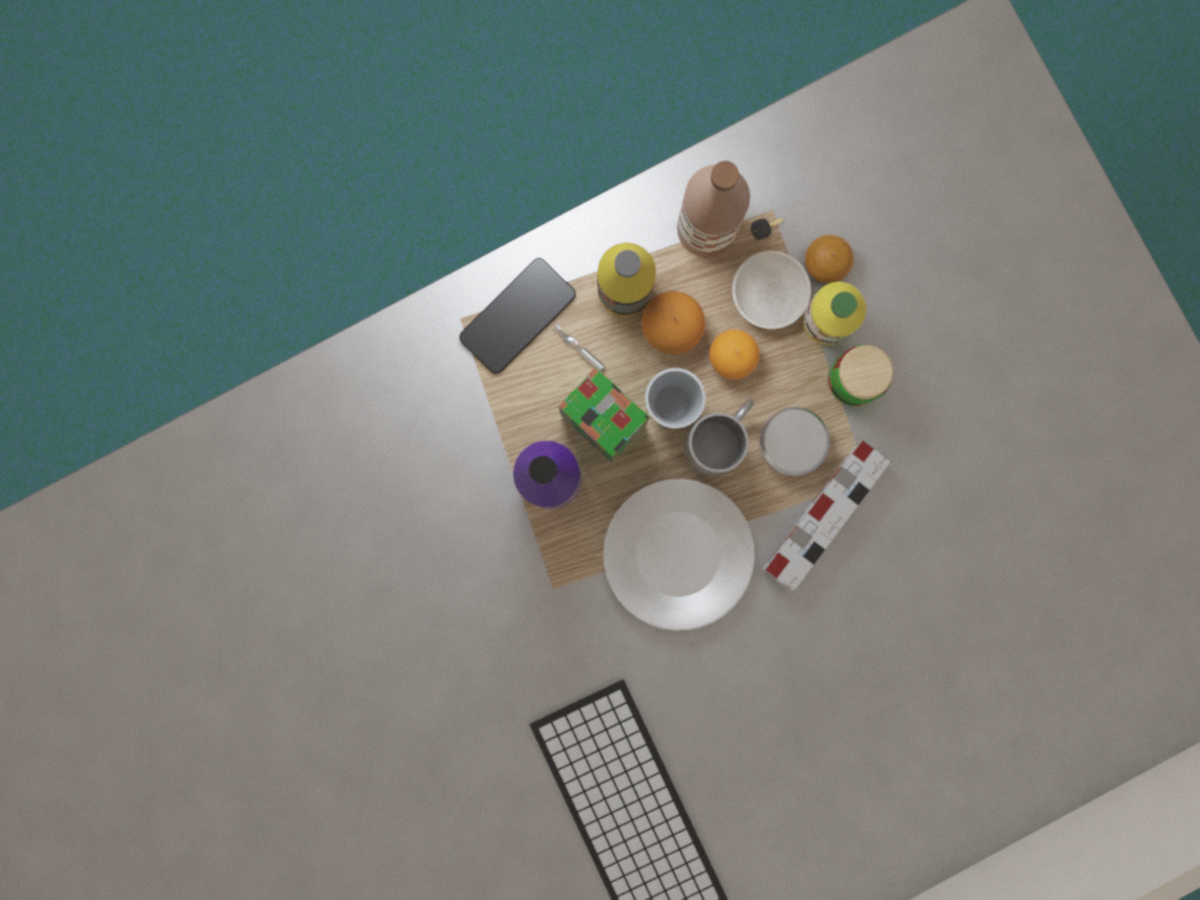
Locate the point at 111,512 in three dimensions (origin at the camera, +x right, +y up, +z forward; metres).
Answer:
(-0.614, -0.079, 1.992)

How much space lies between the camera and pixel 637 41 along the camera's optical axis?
111.10 inches

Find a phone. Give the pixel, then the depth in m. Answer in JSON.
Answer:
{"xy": [517, 315], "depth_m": 1.996}

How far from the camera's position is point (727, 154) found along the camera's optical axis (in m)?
2.016

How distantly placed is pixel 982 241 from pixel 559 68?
1066 millimetres

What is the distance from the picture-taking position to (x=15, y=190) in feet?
9.212

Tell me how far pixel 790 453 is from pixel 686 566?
192 mm

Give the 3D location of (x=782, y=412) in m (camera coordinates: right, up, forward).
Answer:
(0.226, 0.046, 1.963)

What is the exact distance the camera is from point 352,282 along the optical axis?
2.799 metres

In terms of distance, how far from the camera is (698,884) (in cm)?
195.1

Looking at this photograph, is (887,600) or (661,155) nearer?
(887,600)

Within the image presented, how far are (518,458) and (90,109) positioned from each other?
4.708 ft

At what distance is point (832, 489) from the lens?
6.415 feet

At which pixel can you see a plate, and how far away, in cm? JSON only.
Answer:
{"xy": [678, 554], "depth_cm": 198.5}

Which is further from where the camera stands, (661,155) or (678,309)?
(661,155)

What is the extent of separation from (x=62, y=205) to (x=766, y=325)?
1452 mm

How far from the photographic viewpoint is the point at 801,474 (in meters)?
1.963

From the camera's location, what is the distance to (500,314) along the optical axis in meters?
1.996
